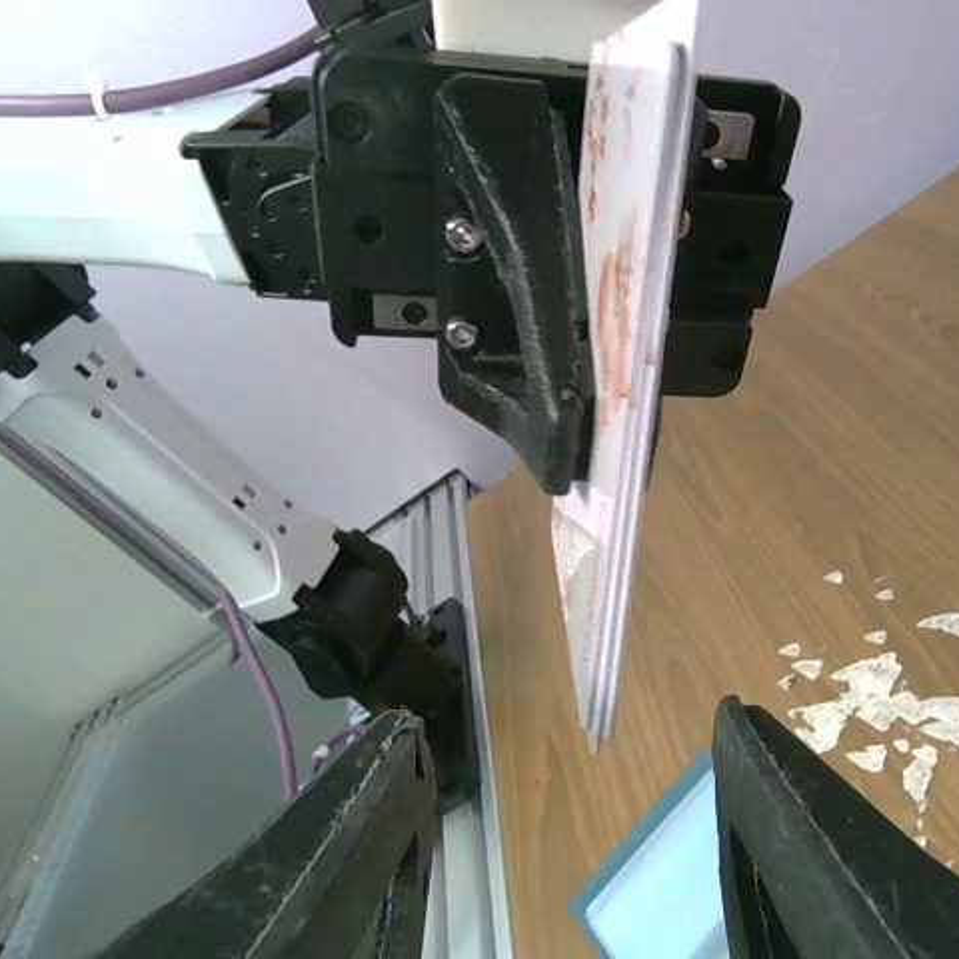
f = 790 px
Input: How far must the fingertips go to be at the card @ (640, 98)? Give it in centimetres.
Output: 7.6 cm
